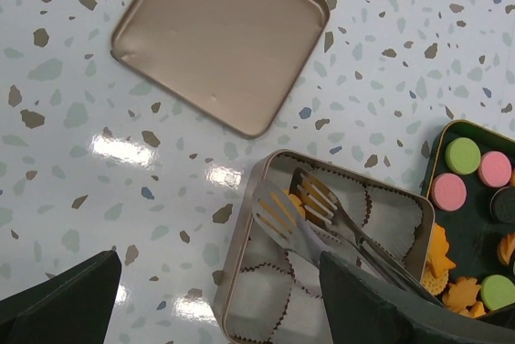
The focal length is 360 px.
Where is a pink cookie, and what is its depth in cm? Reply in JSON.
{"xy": [494, 170], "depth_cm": 42.7}
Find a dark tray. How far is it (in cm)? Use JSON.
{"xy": [474, 234], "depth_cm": 42.6}
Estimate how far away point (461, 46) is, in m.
0.443
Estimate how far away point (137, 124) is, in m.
0.361
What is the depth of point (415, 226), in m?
0.374
